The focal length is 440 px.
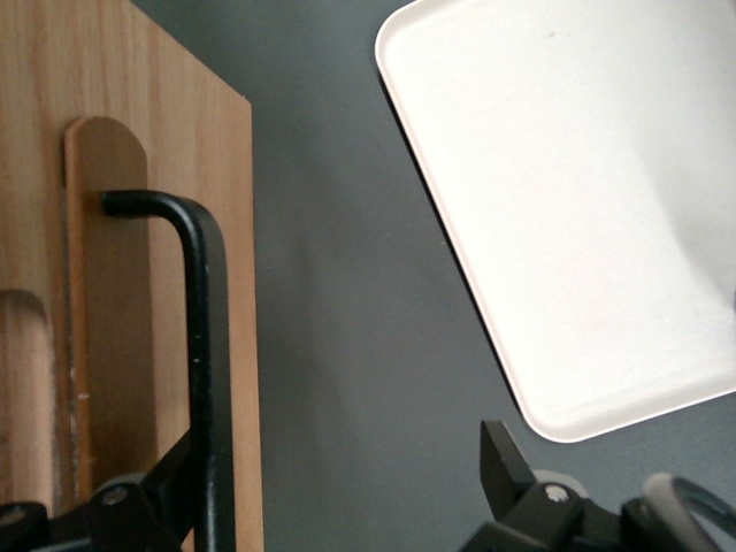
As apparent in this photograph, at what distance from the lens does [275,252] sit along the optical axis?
0.407 m

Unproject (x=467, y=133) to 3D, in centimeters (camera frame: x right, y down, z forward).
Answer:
(7.9, -12.0, 37.1)

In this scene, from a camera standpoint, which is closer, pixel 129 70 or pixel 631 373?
pixel 129 70

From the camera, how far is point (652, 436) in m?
0.362

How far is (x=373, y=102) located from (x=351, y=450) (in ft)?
1.022

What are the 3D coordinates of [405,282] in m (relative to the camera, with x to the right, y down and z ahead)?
(0.028, 0.005, 0.389)

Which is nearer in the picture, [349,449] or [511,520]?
[511,520]

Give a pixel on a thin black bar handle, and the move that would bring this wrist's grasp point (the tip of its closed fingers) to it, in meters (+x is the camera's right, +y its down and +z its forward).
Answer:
[202,345], offset (-0.036, -0.035, -0.036)

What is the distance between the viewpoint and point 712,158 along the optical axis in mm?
344

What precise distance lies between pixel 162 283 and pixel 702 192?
1.280 feet

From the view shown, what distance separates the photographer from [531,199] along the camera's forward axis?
36.6 cm

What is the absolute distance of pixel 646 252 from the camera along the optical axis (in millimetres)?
355

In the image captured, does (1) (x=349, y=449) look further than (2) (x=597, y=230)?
Yes

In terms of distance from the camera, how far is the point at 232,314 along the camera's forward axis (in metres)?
0.222

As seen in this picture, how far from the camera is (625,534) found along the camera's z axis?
3.52 inches

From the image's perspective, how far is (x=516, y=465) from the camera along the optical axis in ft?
0.360

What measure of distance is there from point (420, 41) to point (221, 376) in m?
0.347

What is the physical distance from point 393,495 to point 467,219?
0.256 m
